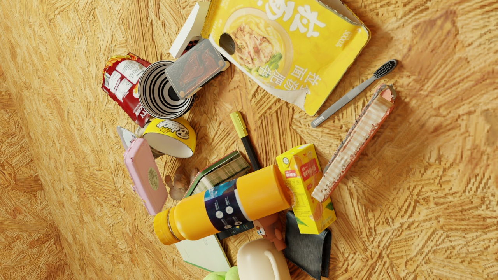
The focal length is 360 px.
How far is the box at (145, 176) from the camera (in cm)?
82.7
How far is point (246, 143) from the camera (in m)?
0.67
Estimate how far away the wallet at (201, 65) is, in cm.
67.7
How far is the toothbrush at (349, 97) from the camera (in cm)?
49.8
